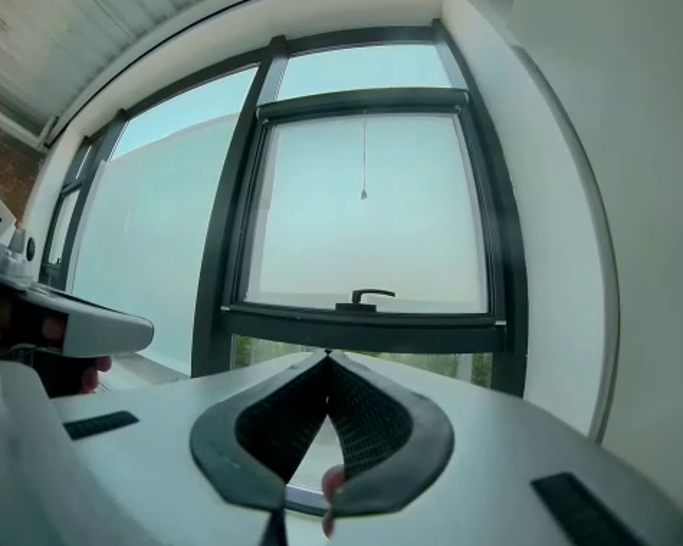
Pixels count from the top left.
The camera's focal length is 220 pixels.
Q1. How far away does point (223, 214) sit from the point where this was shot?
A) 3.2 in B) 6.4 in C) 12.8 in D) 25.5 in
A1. D

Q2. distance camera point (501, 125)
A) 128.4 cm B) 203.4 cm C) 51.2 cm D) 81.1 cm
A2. C

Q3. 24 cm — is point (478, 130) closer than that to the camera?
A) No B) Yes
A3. A

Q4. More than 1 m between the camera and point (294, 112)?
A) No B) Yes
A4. A

